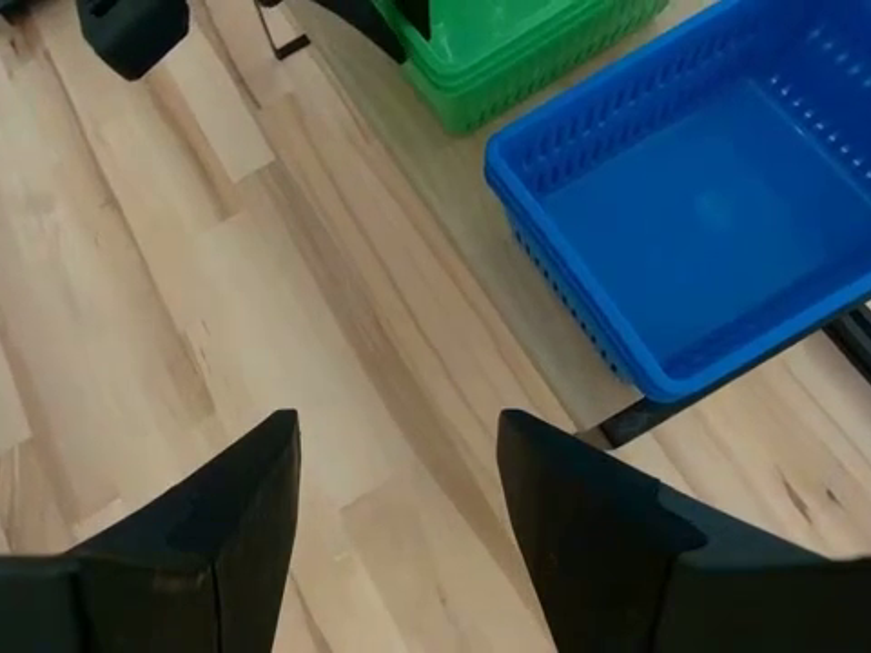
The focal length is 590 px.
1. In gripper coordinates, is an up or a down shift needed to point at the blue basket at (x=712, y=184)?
up
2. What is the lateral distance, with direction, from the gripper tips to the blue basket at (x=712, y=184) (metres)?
0.148 m right
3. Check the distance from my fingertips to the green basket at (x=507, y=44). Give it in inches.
~7.8 in
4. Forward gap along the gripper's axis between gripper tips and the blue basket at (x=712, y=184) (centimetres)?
~16.9 cm
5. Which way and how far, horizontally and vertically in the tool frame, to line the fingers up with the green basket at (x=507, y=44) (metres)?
0.053 m right, then 0.081 m up
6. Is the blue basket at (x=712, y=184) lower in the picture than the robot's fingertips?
no
